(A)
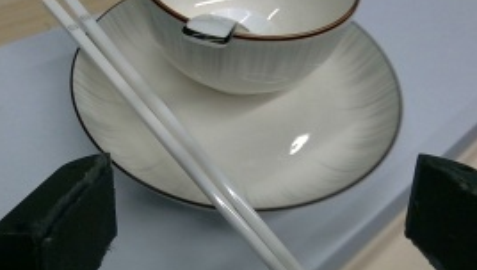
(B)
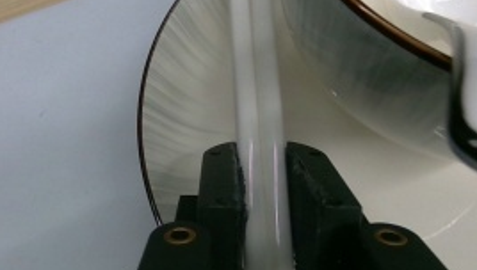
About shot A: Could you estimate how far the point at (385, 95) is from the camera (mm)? 227 mm
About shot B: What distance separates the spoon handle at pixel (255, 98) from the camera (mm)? 108 mm
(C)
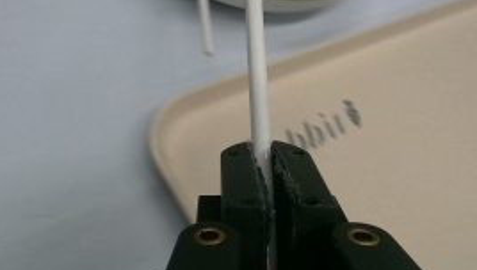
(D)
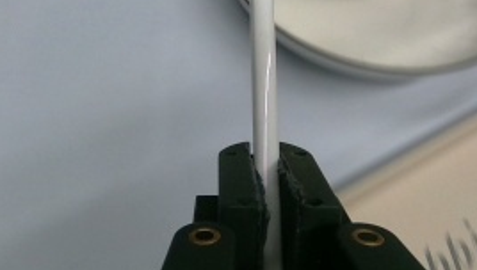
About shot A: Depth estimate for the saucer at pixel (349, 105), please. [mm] 237 mm
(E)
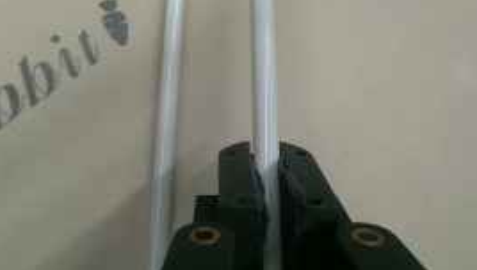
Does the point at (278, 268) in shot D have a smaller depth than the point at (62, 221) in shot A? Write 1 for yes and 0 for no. 0
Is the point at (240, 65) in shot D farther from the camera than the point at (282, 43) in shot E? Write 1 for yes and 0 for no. 1
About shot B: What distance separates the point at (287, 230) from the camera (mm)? 85 mm
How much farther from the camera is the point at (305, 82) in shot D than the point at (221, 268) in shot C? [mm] 160 mm
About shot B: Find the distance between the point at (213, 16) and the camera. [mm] 132 mm
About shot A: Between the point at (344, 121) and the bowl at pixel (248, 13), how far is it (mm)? 87 mm
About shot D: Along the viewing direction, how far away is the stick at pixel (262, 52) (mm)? 120 mm
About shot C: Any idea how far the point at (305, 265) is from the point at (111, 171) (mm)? 140 mm
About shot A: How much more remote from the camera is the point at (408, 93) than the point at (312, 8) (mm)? 40 mm
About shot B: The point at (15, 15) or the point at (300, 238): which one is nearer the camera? The point at (300, 238)
